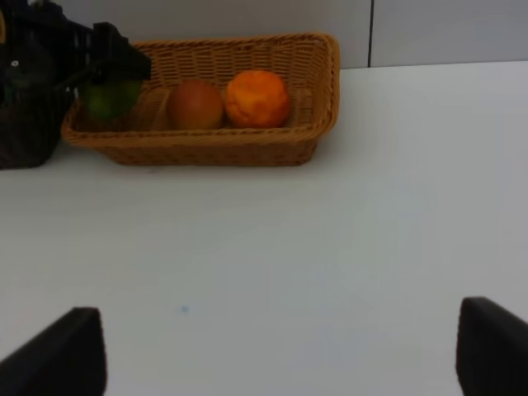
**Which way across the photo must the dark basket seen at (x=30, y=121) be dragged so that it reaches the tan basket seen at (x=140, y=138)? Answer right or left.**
right

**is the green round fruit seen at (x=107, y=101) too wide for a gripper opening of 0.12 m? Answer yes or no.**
no

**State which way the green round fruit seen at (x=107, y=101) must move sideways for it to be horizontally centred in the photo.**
right

